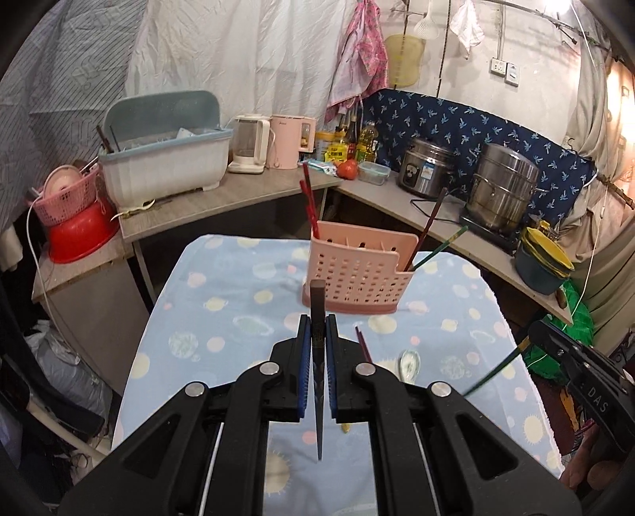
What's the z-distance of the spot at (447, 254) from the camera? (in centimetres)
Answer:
The depth is 63.9 cm.
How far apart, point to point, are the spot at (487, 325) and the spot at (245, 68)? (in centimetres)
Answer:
Approximately 116.3 cm.
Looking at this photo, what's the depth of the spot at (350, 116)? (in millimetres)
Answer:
The spot at (350, 116) sits about 1197 mm away.
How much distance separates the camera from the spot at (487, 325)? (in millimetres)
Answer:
That's 435 mm.
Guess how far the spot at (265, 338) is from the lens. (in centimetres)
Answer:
37.3 cm from the camera.
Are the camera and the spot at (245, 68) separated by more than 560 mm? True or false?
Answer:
true
